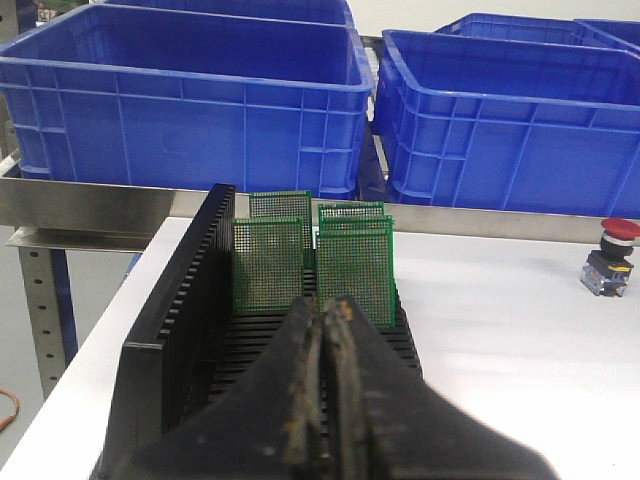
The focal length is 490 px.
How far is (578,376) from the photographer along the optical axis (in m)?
0.399

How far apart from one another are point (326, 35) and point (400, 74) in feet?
0.767

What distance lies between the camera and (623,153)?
59.1 centimetres

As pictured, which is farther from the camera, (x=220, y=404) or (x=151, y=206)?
(x=151, y=206)

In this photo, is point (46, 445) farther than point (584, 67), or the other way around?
point (584, 67)

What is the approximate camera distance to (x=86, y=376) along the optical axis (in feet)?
1.176

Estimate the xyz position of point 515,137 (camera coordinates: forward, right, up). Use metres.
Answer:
(0.578, 0.228, 0.094)

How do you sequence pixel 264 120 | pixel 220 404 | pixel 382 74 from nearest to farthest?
pixel 220 404
pixel 264 120
pixel 382 74

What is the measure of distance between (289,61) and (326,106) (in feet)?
1.005

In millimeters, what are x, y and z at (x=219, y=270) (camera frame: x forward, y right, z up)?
(399, -82, -43)

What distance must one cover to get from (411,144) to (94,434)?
0.437 m

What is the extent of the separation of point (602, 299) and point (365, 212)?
0.906ft

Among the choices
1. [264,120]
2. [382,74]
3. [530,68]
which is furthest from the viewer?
[530,68]

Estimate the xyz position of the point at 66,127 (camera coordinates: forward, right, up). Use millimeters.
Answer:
(557, -286, 102)

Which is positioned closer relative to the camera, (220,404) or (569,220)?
(220,404)

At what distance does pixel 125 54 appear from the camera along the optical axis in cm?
81.4

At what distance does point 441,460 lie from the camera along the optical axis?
0.180ft

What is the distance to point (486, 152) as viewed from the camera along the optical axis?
0.588 metres

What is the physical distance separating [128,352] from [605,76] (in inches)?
35.26

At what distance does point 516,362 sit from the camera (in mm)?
409

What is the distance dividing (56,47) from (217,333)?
503mm

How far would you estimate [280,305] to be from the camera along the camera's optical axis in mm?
407

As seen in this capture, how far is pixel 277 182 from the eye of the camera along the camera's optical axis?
0.606m
